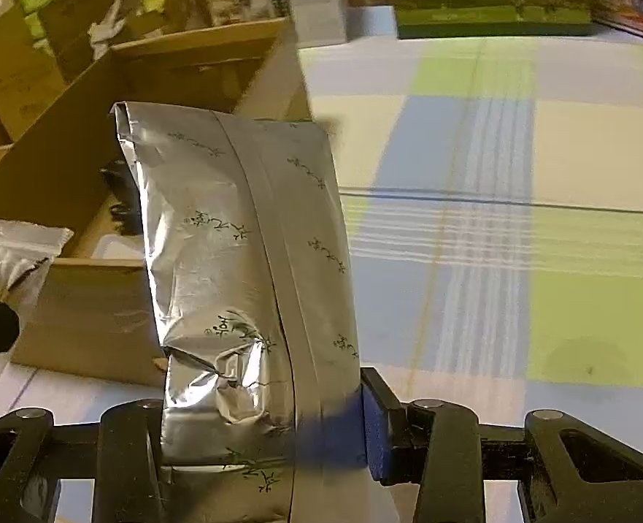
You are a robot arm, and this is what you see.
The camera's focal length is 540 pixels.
From the camera, how far is the silver foil pouch at (238, 269)? Tell me briefly. Answer: In camera coordinates, the silver foil pouch at (238, 269) has a depth of 4.7 inches.
From the camera, how far is the checked cloth at (544, 196)? Tell me briefly. Answer: In camera coordinates, the checked cloth at (544, 196) has a depth of 17.5 inches.
From the camera, how far is the point at (566, 329)? Tell me briefly. Answer: In camera coordinates, the point at (566, 329) has a depth of 13.7 inches.
From the camera, how far is the box at (100, 321)? Tell me briefly. Answer: In camera coordinates, the box at (100, 321) has a depth of 12.6 inches.
